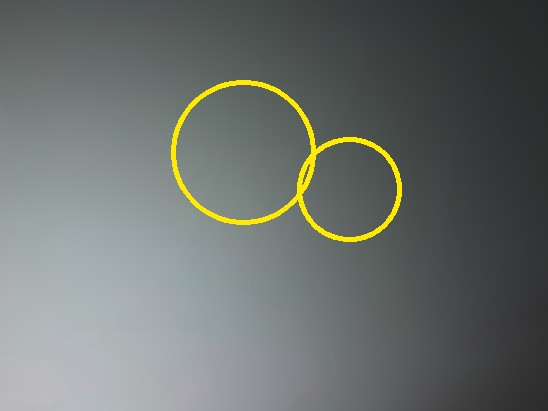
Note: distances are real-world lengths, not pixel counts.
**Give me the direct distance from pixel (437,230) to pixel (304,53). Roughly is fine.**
Roughly 38 mm.

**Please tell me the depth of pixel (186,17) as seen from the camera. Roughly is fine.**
It's 206 mm away.

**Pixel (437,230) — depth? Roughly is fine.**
Around 201 mm.

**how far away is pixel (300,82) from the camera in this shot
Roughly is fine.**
About 205 mm from the camera.

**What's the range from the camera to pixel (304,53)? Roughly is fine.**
Close to 205 mm.

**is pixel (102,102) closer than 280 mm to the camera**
Yes.

